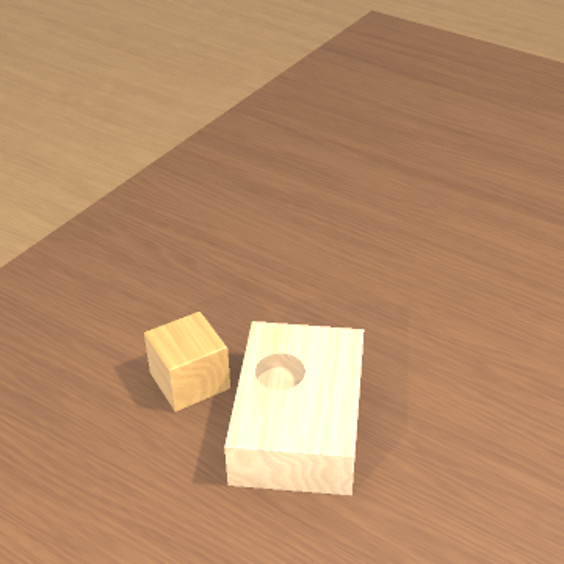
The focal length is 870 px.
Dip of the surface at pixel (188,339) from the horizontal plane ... 0°
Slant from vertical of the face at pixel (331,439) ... 90°
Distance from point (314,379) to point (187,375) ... 9.8 centimeters
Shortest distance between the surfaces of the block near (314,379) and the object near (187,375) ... 1.4 centimeters
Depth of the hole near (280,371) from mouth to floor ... 1.5 centimeters
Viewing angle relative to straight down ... 49°
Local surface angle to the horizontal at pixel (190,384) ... 90°
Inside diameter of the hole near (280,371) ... 3.8 centimeters
